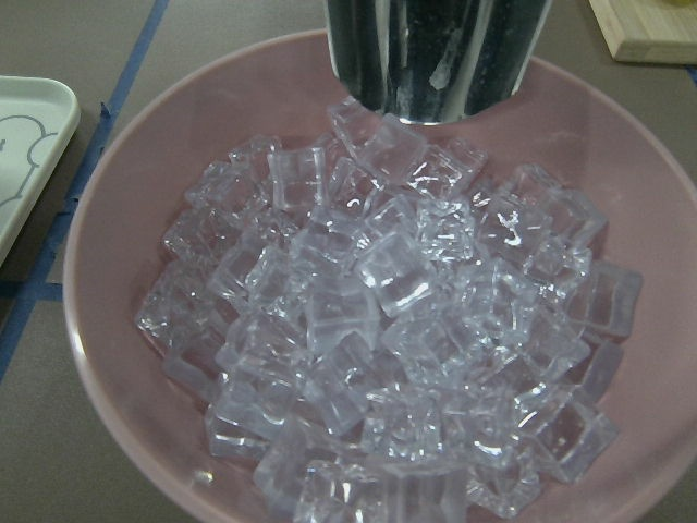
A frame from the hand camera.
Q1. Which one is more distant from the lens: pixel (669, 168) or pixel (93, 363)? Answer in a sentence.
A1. Looking at pixel (669, 168) and pixel (93, 363), the one further back is pixel (669, 168).

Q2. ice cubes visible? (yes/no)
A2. yes

